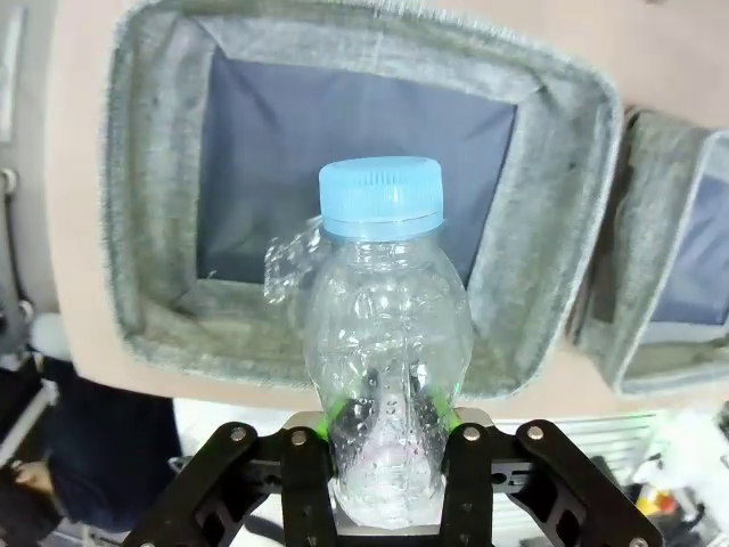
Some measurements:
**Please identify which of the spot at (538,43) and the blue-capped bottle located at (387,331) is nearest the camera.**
The blue-capped bottle located at (387,331) is in front.

